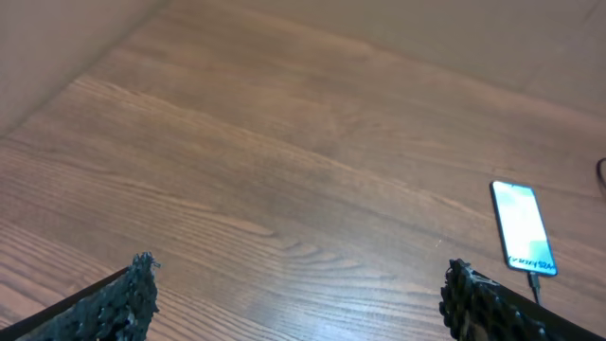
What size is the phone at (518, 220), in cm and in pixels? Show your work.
Actual size ≈ 15.5 cm
Edges: (508, 183), (533, 271)
Size in the image = √((533 − 508)² + (271 − 183)²) = 91 px
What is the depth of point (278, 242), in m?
0.44
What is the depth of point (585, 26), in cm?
58.6
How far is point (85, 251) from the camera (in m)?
0.40
